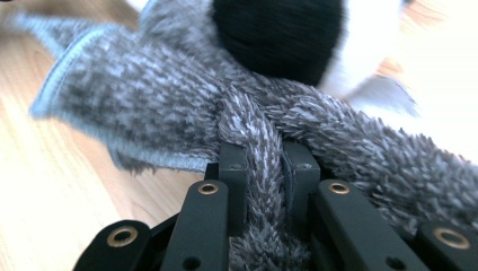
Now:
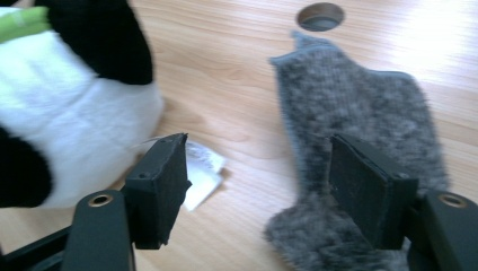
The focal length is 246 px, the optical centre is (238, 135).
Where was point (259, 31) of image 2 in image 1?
out of view
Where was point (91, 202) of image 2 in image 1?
on the gripper
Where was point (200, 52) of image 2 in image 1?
out of view
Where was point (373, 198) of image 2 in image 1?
on the gripper
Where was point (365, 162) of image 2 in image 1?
on the gripper
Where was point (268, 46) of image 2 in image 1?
out of view
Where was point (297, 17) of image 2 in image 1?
out of view
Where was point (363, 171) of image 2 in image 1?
on the gripper
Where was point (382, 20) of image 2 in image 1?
out of view
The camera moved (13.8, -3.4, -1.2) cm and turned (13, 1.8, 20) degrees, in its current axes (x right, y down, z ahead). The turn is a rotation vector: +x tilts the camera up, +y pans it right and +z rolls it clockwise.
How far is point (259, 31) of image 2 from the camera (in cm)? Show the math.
Match in image 1: out of view, so can't triangulate
Estimated depth: about 26.9 cm
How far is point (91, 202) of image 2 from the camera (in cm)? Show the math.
Match in image 1: it moves with the camera, so can't triangulate
Estimated depth: about 6.7 cm
